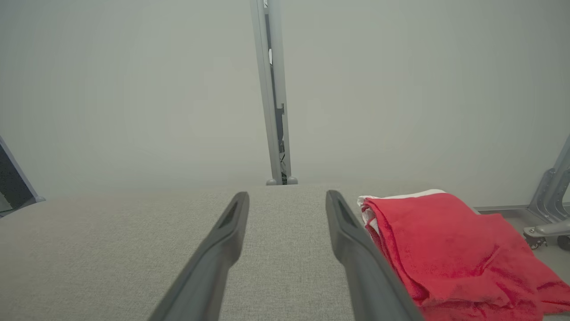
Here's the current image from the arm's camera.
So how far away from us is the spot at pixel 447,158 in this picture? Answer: About 74.6 centimetres.
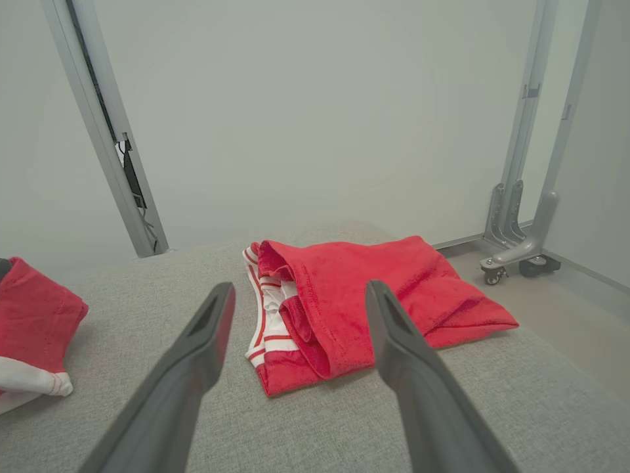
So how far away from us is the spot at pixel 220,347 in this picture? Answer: About 8.5 centimetres.
